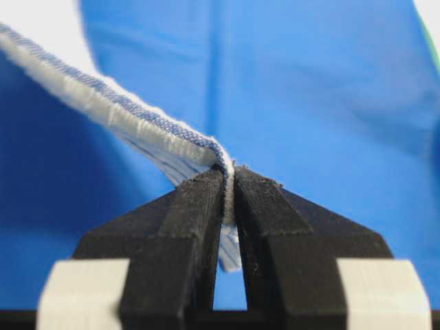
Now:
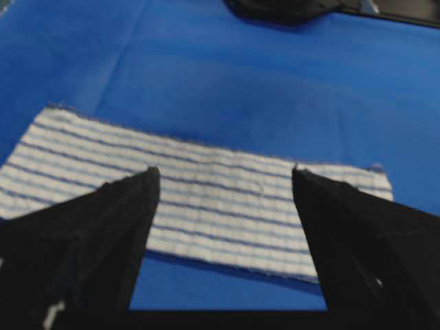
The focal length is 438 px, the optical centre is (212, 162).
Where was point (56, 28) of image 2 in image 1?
out of view
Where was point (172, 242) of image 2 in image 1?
out of view
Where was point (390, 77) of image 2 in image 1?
out of view
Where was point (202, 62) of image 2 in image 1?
out of view
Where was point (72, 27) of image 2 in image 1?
out of view
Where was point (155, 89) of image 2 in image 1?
out of view
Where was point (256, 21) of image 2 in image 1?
out of view
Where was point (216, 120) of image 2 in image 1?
out of view
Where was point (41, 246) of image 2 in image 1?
on the gripper
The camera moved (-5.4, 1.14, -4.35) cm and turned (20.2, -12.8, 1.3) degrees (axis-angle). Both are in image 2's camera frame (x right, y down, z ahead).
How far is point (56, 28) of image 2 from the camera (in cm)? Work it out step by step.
Match in image 1: out of view, so can't triangulate
Depth by eye ≈ 58.0 cm
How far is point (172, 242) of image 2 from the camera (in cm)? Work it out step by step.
Match in image 1: out of view, so can't triangulate
Depth by eye ≈ 37.6 cm
